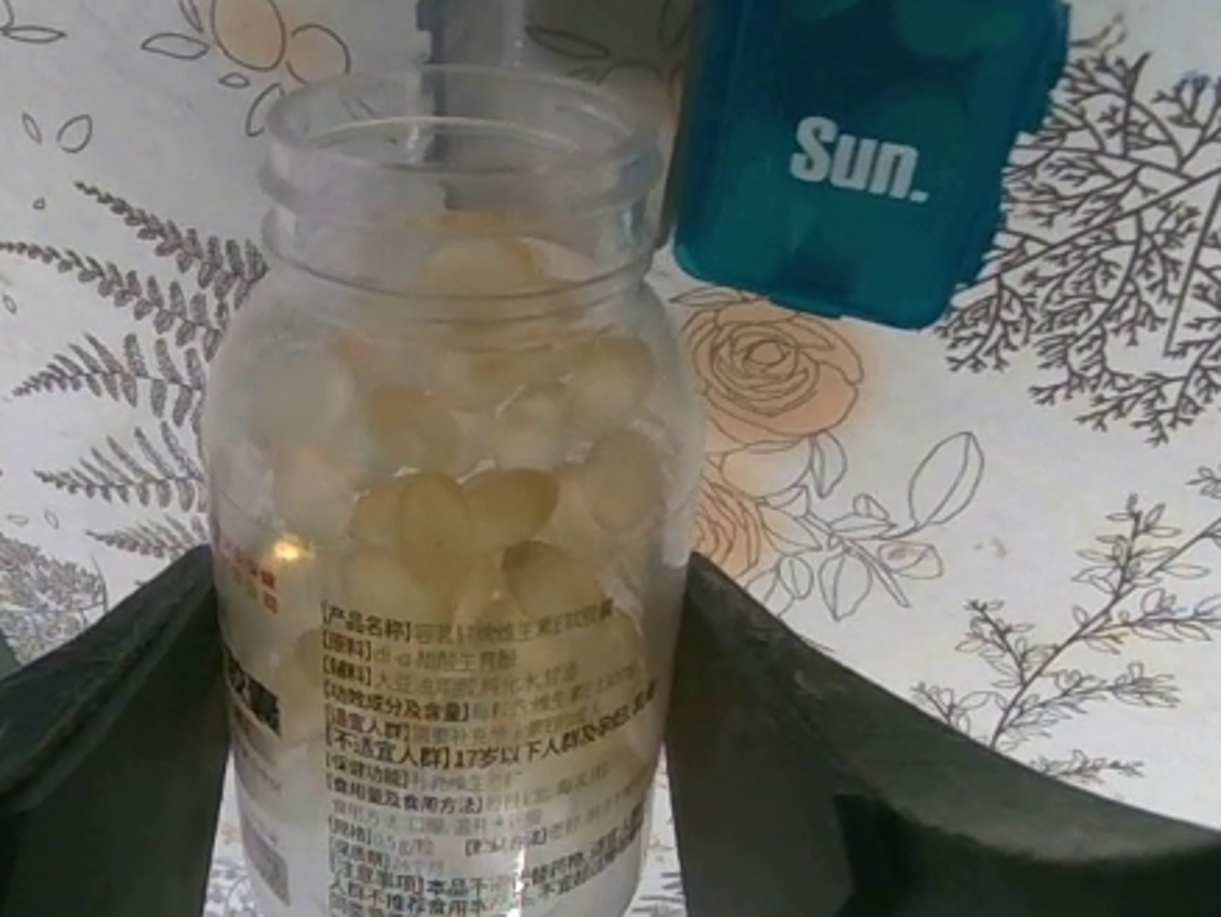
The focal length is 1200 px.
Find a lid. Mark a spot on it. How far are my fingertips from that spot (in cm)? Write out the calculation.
Where the fingertips would meet: at (453, 565), depth ≈ 14.9 cm
Lid: at (879, 59), depth ≈ 10.1 cm
Ahead = object depth - fingertip depth = 10.1 - 14.9 = -4.8 cm
Right of the fingertips ≈ 3.7 cm
Down from the fingertips ≈ -4.9 cm
Straight-line distance = sqrt(ahead^2 + right^2 + down^2) = sqrt((-4.8)^2 + 3.7^2 + (-4.9)^2) = 7.8 cm
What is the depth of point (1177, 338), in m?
0.138
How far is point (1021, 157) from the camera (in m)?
0.129
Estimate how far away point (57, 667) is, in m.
0.099
